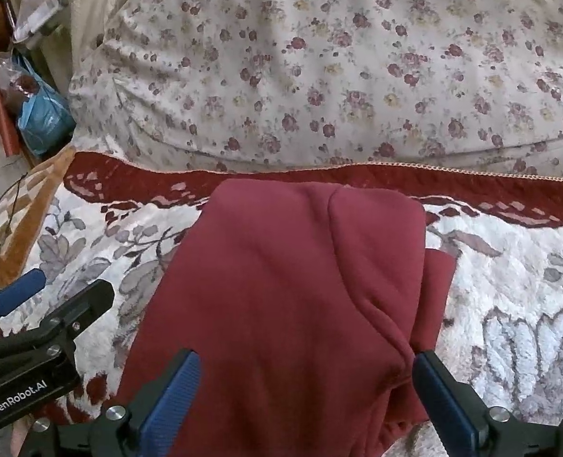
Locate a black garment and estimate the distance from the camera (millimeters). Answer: Can't see any black garment.
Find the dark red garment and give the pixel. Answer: <292, 305>
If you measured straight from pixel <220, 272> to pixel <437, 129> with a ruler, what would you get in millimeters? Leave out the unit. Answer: 374
